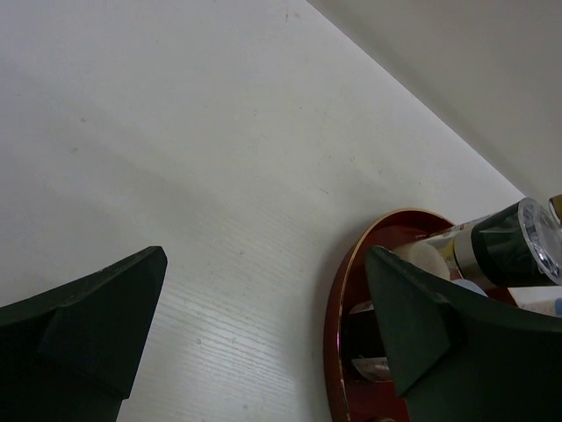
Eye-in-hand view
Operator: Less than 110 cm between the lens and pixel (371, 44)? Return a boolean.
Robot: True
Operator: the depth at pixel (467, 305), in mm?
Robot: 80 mm.
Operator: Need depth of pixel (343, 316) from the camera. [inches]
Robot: 11.0 in.
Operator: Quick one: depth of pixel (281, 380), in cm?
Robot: 23.5 cm.
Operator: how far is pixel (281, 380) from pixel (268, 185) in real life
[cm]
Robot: 15.1 cm.
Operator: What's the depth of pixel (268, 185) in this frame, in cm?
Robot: 29.4 cm.
